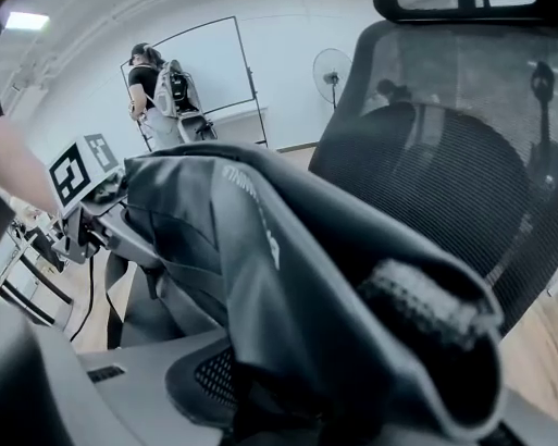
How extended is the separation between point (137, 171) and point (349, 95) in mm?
398

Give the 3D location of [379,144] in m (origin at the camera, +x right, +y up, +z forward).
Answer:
(0.162, 0.133, 0.232)

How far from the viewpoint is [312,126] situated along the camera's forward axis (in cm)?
245.5

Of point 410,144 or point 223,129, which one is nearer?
point 410,144

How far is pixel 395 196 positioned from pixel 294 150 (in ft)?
8.76

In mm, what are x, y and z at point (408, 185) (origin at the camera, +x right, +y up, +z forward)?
(180, 56, 191)

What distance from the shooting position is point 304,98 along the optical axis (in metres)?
2.18

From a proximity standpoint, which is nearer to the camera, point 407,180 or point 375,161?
point 407,180

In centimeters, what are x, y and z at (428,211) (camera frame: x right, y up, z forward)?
(19.1, 1.8, 16.6)

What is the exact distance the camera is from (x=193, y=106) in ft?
3.93

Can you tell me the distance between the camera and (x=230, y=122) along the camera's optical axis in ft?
7.04

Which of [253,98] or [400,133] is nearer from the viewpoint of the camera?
[400,133]

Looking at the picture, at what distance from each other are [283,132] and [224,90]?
125.8 centimetres

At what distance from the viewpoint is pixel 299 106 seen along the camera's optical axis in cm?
224.3

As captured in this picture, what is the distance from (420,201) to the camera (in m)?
0.17

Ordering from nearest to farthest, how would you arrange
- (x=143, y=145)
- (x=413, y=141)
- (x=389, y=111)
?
1. (x=413, y=141)
2. (x=389, y=111)
3. (x=143, y=145)

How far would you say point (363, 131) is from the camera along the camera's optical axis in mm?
258

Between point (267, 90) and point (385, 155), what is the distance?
2600mm

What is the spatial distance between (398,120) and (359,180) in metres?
0.12

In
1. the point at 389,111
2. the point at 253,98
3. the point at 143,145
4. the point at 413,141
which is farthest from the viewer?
the point at 143,145

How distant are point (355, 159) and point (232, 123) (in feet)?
8.03

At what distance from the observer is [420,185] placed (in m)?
0.18

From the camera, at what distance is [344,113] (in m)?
0.30
